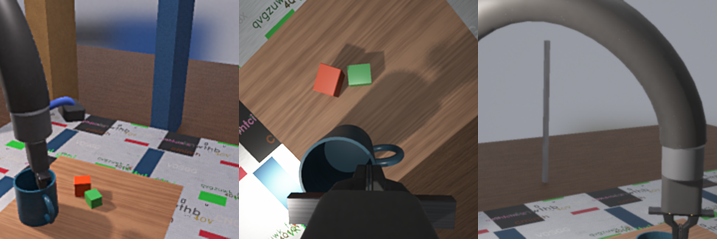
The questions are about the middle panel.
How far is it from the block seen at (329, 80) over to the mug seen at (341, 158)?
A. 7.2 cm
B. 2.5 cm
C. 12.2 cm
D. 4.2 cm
C.
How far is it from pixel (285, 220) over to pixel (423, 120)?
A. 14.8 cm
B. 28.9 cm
B.
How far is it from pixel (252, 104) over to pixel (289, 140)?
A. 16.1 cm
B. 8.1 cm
B.
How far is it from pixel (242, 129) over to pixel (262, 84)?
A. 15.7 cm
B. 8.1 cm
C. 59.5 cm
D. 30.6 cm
B.
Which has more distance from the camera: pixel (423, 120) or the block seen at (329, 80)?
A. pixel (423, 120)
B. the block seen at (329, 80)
A.
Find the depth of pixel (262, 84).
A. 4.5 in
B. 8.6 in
B.
